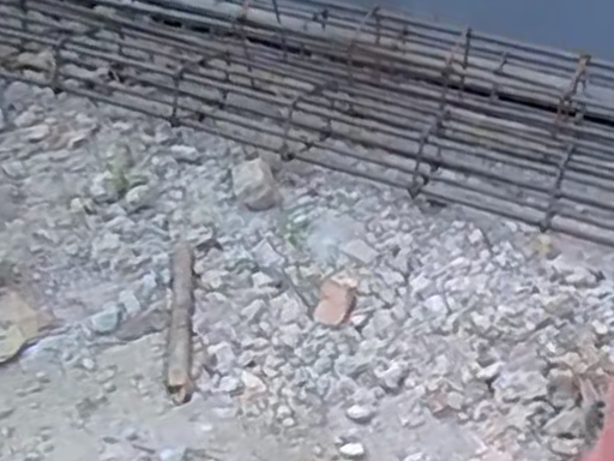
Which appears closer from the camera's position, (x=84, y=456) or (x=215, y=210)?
(x=84, y=456)

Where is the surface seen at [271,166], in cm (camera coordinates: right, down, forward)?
(-4.8, -8.8, 123.0)

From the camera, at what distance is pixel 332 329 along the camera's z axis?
1.003 m

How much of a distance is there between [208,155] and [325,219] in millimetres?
205

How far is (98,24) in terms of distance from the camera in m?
1.459

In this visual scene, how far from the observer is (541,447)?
0.892 m

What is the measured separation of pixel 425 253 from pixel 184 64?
51.4 centimetres

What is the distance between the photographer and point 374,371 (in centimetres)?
95.1

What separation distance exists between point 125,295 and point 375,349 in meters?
0.285

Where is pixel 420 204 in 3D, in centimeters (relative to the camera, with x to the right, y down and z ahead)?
(15.2, -3.5, 120.5)

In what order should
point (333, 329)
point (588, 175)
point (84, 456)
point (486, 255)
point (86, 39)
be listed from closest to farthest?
point (84, 456)
point (333, 329)
point (486, 255)
point (588, 175)
point (86, 39)

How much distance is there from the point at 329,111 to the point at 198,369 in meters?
0.556

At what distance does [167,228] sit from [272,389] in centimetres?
31.4

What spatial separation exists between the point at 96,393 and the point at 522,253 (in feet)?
1.857

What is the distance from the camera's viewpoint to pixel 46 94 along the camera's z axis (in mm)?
1338

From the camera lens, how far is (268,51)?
1.511 m

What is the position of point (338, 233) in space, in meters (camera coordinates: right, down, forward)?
(0.041, 0.004, 1.146)

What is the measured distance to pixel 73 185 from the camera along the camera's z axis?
117.2 cm

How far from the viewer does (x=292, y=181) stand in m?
1.228

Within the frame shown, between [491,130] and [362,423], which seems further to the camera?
[491,130]

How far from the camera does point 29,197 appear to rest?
1138 millimetres

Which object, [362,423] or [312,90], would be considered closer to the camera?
[362,423]

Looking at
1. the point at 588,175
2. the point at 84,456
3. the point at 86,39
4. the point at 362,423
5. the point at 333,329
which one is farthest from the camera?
the point at 86,39
